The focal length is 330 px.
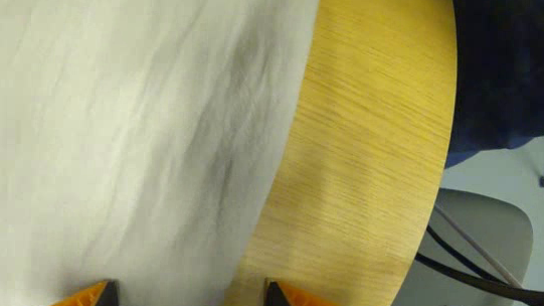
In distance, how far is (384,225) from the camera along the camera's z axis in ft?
0.564

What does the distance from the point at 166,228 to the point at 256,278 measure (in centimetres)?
5.6

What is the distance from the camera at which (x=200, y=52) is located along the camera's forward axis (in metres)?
0.167

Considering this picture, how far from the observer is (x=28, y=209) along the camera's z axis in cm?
14.0

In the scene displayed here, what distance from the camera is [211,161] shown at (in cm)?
16.0

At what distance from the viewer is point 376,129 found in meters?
0.179

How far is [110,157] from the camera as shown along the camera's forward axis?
15.2 centimetres

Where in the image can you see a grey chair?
[475, 233]

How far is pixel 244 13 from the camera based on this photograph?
174mm

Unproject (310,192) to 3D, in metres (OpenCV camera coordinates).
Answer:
(0.021, 0.023, 0.169)

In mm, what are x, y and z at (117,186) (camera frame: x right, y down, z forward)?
(-79, 20, 150)

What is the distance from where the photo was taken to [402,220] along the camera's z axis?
0.174 m

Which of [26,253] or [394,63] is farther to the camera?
[394,63]

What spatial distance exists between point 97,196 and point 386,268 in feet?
0.553

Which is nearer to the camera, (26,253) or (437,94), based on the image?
(26,253)

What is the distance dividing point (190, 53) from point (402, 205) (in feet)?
0.506

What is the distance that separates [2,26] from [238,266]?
9.51 inches

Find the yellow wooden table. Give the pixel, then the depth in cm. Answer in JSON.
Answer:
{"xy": [373, 93], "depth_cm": 18.2}
